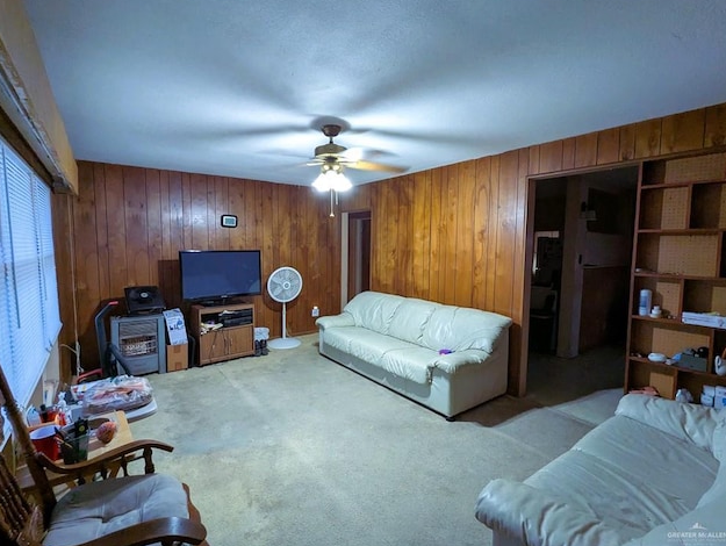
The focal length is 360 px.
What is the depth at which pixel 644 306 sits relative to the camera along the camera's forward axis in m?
2.69

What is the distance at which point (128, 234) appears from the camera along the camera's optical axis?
4.15 meters

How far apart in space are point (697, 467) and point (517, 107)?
212 cm

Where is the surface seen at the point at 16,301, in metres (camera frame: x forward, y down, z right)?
(1.96, 0.15, -1.88)

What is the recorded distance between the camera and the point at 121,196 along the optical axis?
408cm

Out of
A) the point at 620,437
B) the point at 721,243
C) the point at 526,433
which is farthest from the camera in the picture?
the point at 526,433

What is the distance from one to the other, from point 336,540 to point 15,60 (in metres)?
2.31

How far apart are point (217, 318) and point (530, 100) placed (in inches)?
156

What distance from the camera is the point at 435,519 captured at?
1910 millimetres

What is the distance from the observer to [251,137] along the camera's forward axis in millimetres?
2898

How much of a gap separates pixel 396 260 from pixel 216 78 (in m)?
3.21

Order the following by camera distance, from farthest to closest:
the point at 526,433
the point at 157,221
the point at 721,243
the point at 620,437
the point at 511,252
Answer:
the point at 157,221 > the point at 511,252 > the point at 526,433 > the point at 721,243 > the point at 620,437

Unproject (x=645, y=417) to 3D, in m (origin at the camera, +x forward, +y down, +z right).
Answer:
(2.07, 0.83, 1.61)

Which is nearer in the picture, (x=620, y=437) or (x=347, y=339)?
(x=620, y=437)

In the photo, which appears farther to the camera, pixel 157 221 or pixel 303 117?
pixel 157 221

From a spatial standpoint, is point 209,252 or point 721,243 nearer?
point 721,243

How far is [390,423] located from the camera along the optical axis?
2915 millimetres

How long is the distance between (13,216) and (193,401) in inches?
78.7

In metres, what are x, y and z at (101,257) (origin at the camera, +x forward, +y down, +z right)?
(4.01, -0.18, -2.91)

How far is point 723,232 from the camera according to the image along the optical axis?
231 cm

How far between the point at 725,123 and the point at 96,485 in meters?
3.89

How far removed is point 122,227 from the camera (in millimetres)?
4111

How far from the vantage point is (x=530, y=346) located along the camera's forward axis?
503 cm
